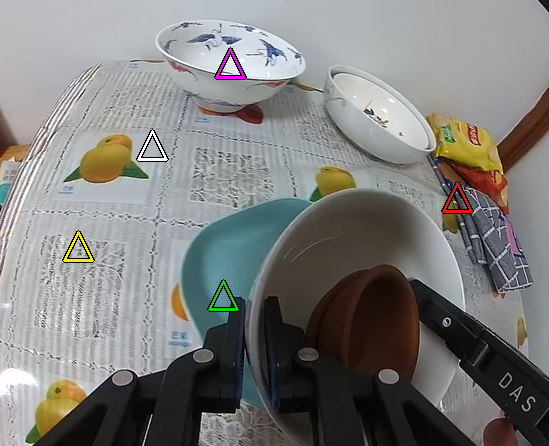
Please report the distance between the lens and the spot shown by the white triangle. 24.0 cm
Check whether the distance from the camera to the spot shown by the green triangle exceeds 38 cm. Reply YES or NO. NO
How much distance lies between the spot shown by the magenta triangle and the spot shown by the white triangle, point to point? 18.6 cm
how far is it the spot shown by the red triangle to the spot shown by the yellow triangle 52.8 cm
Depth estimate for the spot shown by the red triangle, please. 37.6 cm
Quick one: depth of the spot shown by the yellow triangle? 16.8 cm
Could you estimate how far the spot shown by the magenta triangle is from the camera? 32.4 cm
